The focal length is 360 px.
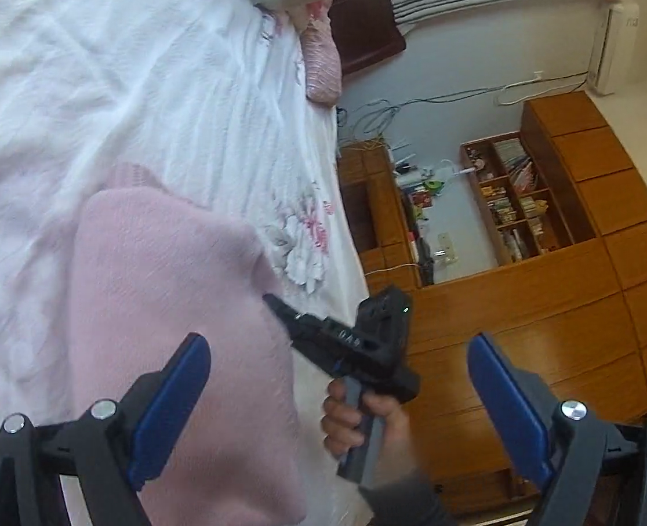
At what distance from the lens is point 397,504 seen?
311 millimetres

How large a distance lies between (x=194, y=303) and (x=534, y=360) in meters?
2.022

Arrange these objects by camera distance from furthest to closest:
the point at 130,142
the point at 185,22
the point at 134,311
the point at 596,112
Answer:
the point at 596,112, the point at 185,22, the point at 130,142, the point at 134,311

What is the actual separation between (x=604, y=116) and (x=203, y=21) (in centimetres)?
297.0

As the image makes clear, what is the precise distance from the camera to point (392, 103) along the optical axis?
2314mm

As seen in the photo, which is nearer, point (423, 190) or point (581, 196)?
point (581, 196)

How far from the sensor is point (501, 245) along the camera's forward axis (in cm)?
243.6

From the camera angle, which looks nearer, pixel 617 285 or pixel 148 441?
pixel 148 441

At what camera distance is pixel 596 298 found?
166.9 centimetres

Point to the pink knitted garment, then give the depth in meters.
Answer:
(174, 327), 0.192 meters

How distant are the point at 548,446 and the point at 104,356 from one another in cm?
19.0

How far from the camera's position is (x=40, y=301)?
15.6 cm

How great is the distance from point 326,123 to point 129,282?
1260 mm

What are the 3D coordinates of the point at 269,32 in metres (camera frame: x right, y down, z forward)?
(-0.131, -0.537, 0.705)

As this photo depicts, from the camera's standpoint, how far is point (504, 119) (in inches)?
99.10

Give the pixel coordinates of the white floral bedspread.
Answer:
(47, 66)

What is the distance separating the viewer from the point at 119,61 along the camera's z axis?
0.242 m

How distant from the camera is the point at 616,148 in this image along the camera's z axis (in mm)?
1878

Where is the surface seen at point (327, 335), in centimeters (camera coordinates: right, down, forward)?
(0.3, 7.0, 33.9)

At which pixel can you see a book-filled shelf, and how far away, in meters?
[516, 199], 2.498 meters
